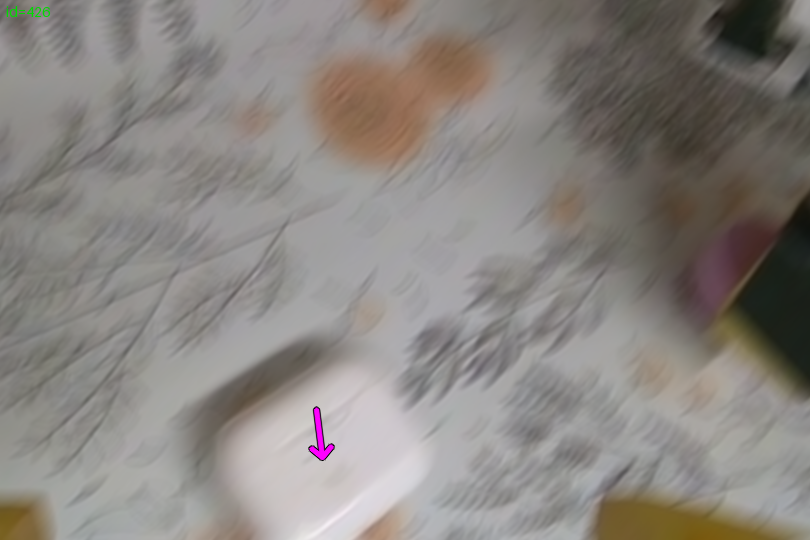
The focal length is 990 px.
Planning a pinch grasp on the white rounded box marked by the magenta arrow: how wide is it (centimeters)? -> Approx. 5.6cm
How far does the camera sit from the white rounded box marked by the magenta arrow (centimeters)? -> Approx. 26.1cm
